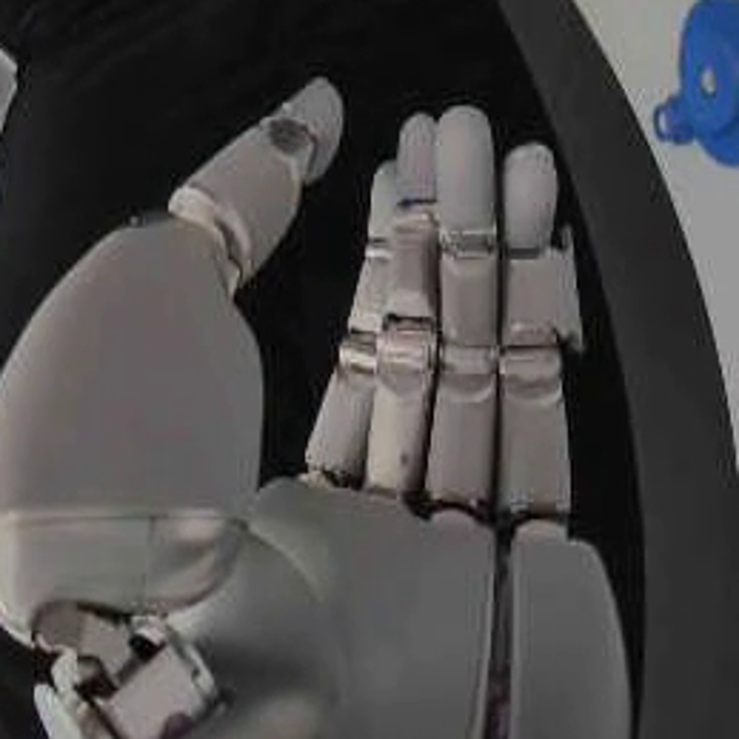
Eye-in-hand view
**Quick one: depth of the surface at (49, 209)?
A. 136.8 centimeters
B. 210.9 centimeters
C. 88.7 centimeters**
C

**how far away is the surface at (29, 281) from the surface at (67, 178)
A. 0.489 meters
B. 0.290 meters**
B

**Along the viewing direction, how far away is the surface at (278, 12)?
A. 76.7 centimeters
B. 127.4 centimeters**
A

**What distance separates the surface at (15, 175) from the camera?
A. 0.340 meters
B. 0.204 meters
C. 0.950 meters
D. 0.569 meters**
C

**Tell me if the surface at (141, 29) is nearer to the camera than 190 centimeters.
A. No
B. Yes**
B

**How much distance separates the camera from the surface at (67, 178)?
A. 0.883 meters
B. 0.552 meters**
A

